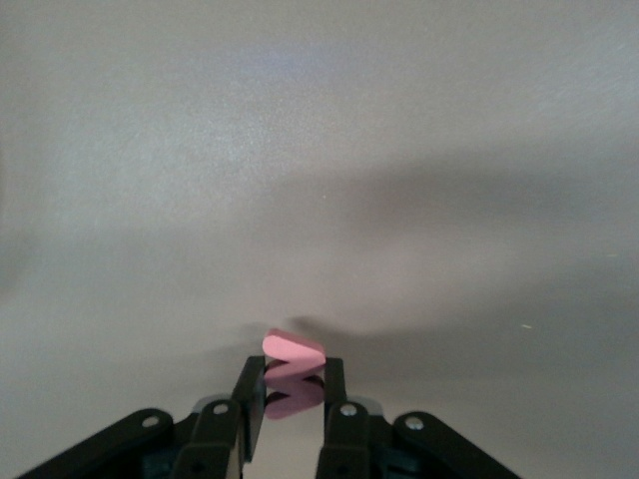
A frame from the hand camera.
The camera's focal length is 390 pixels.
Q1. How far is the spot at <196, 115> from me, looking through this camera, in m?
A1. 0.161 m.

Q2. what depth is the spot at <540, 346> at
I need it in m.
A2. 0.166 m.

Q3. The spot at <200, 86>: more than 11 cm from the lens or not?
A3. Yes.

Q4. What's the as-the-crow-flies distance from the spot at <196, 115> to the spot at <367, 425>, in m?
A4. 0.134 m.

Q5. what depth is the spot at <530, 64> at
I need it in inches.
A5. 5.7 in.

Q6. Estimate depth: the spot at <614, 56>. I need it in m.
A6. 0.143 m.

